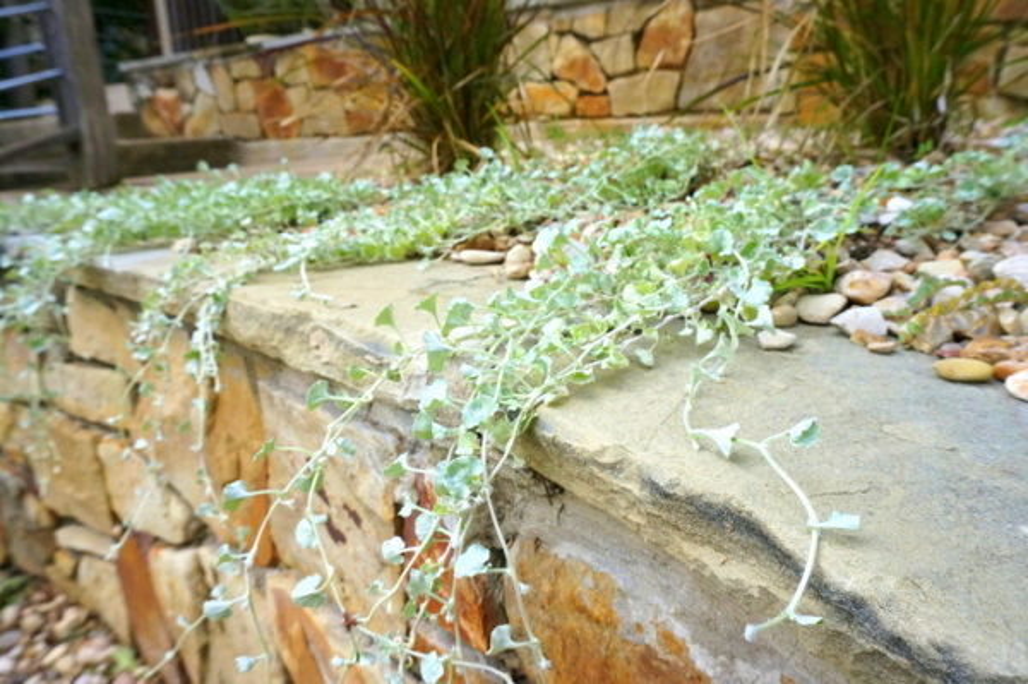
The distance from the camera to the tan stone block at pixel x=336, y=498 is 79.2 cm.
